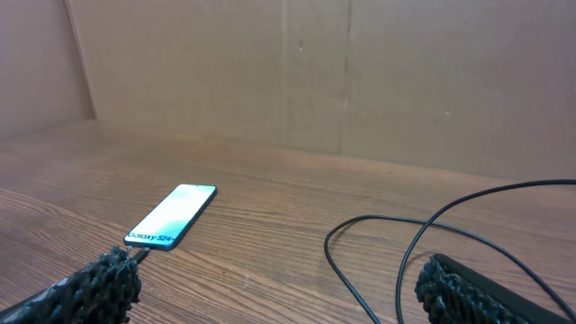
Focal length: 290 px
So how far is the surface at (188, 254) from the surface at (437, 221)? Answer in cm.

34.8cm

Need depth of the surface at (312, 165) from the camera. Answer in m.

0.599m

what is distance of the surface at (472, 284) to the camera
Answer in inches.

2.9in

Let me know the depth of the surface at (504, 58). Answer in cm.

47.1cm

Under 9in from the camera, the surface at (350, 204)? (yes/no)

no

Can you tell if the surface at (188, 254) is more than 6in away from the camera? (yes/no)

yes

